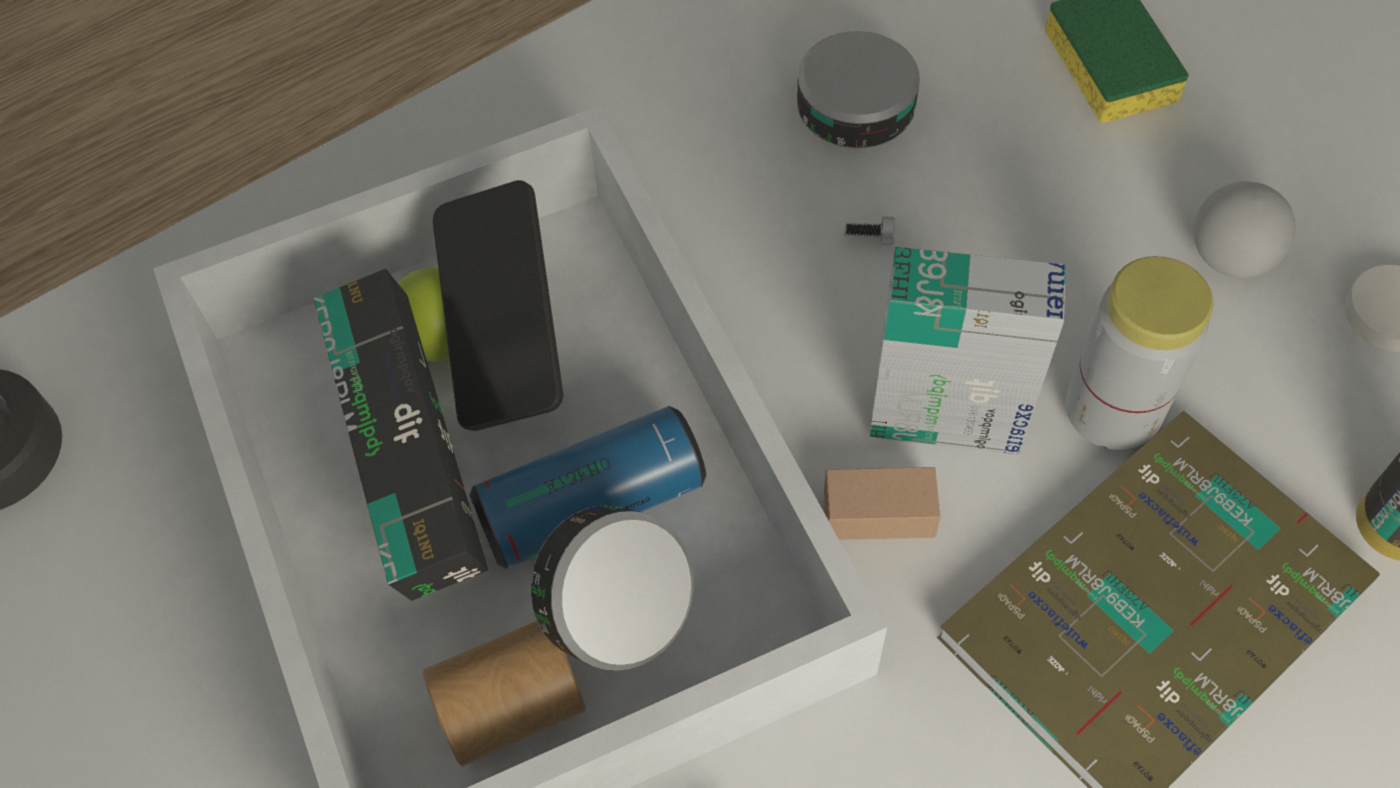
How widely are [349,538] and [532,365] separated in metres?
0.156

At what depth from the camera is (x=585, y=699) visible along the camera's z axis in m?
0.833

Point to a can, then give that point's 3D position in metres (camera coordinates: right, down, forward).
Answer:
(588,478), at (-0.065, 0.049, 0.846)

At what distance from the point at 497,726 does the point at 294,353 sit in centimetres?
31.2

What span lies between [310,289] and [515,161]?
161 mm

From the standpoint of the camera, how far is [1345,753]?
2.649ft

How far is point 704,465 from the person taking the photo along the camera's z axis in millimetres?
866

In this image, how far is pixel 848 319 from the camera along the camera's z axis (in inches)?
37.78

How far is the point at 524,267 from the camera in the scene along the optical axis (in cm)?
88.1

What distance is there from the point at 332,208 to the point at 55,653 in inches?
12.37

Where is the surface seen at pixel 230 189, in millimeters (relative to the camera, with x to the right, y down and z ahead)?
(-603, -263, 1876)

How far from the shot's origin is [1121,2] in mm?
1054

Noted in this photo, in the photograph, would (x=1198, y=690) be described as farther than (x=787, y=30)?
No

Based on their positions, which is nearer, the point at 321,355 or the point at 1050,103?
the point at 321,355

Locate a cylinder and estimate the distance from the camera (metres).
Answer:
[502,692], 0.780 metres

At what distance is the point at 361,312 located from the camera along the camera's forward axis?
2.836 feet

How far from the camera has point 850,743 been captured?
0.819 meters

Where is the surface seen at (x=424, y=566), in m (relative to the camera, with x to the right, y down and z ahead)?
(-0.150, 0.094, 0.794)

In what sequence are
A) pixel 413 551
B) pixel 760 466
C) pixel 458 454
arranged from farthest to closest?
1. pixel 458 454
2. pixel 760 466
3. pixel 413 551
